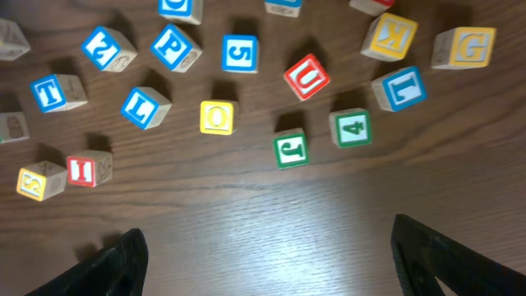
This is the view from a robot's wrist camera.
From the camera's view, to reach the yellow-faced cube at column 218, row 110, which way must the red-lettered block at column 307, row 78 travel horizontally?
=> left
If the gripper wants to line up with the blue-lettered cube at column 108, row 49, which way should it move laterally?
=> left
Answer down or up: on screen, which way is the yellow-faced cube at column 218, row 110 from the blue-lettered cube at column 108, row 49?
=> down
